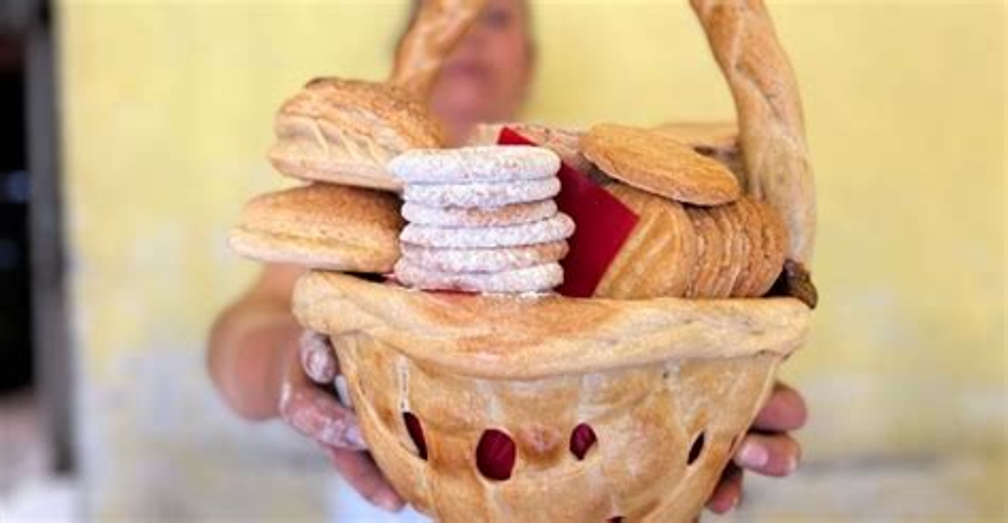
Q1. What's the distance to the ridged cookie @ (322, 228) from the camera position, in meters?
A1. 0.837 meters.

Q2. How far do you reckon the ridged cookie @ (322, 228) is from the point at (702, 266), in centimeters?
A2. 17.3 centimeters.

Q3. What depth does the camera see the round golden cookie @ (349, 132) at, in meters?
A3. 0.855 meters.

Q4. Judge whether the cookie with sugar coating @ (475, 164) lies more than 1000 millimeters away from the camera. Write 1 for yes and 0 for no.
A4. 0

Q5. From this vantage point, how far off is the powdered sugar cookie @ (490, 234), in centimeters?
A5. 77.5 centimeters.

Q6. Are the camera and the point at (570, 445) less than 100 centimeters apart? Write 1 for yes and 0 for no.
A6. 1

